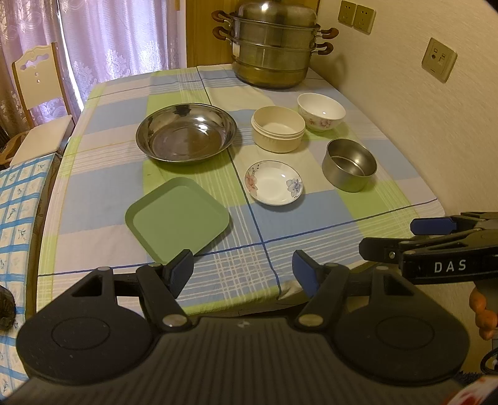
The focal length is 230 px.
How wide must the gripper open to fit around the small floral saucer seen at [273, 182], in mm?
Roughly 106 millimeters
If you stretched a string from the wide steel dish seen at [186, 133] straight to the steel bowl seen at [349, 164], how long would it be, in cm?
Roughly 37.7 centimeters
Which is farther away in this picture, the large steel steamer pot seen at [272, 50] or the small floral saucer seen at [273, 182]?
The large steel steamer pot
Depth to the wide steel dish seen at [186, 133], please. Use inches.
Roughly 19.9 inches
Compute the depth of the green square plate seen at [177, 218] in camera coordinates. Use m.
Roughly 0.371 meters
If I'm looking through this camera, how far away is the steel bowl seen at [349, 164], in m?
Roughly 0.486 meters
